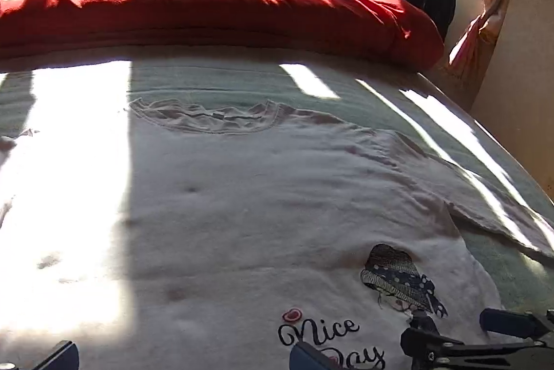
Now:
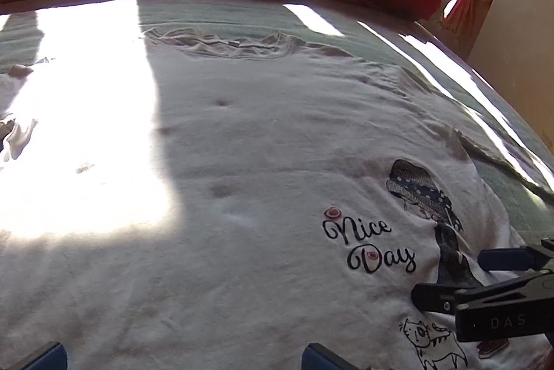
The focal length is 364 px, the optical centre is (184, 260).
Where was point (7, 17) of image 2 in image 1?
[4, 77]
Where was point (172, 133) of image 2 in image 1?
[137, 226]
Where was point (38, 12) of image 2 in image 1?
[34, 73]
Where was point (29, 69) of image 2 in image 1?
[13, 142]
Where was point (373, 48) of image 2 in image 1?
[369, 110]
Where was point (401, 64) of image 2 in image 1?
[396, 126]
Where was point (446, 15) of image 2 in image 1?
[451, 61]
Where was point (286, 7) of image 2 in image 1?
[282, 67]
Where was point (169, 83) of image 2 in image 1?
[143, 166]
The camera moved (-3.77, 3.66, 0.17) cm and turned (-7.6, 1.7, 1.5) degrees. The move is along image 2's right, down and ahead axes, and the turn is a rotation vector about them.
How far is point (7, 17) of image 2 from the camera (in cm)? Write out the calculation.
In image 1: (4, 77)
Lens distortion: too large to triangulate
Estimated depth ≈ 47.3 cm
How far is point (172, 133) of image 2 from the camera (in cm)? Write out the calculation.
In image 1: (137, 226)
Lens distortion: too large to triangulate
Estimated depth ≈ 27.3 cm
